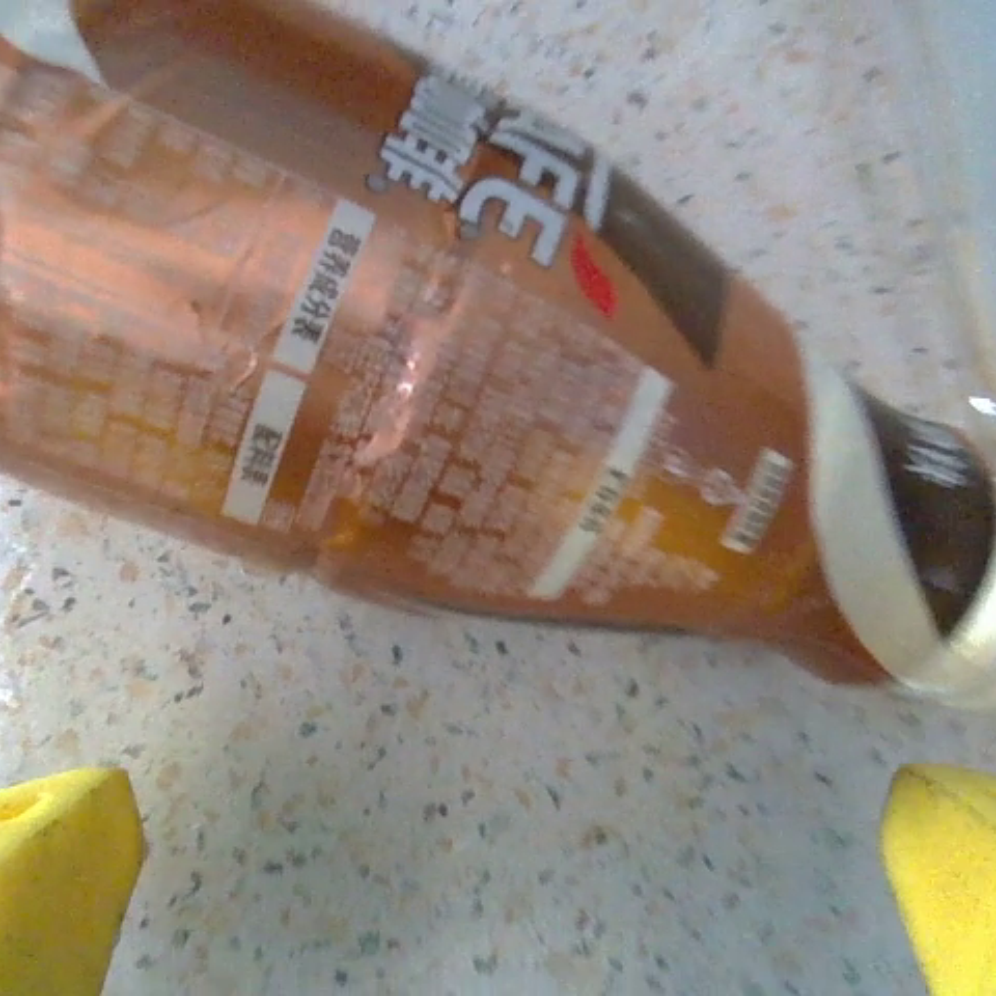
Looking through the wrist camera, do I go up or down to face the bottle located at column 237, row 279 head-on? up
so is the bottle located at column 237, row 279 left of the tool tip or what Yes.
